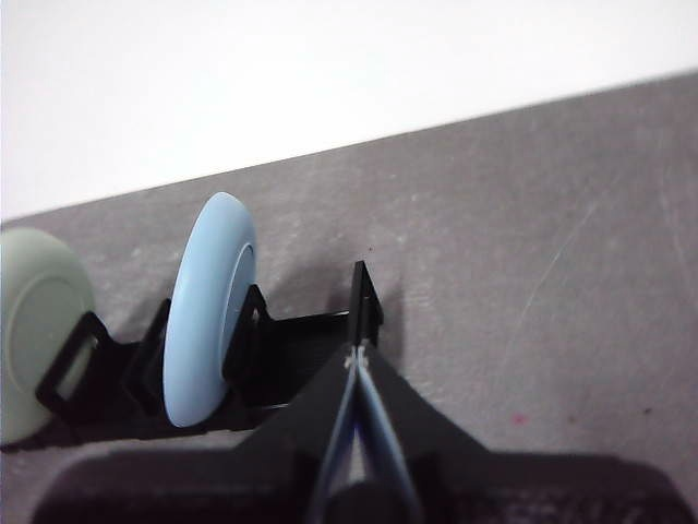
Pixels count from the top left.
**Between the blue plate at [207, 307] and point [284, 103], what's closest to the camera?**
blue plate at [207, 307]

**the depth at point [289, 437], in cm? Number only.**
8.2

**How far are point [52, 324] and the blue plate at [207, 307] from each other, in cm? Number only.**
22.6

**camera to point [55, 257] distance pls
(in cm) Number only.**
47.1

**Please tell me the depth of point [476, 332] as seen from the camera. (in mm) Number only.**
455

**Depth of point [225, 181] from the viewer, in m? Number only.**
0.835

